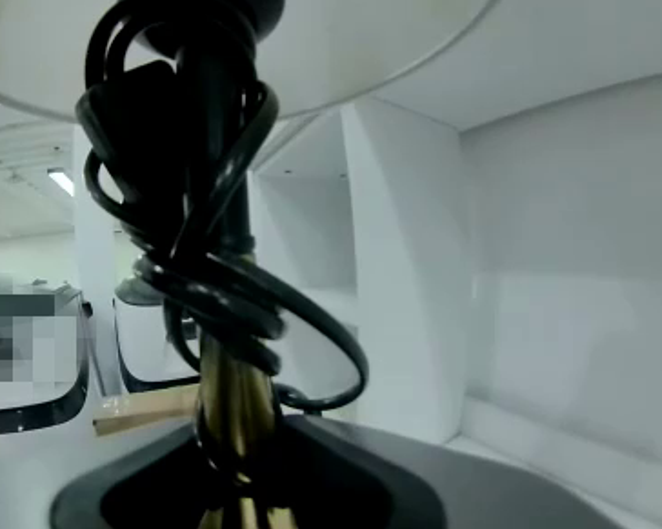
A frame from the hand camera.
(1) Estimate how far from the lens point [446, 211] is. Give it in meters. Number only.
Solution: 0.372
(2) Determine whether point [308, 199] is located at a distance greater than 0.2 m from the camera.
Solution: yes
(3) Report the depth value at point [115, 388]. Give it in meters. Number only.
Solution: 0.962
(4) Camera-to-point [270, 199] range? Give it in meters. Number only.
Solution: 0.502
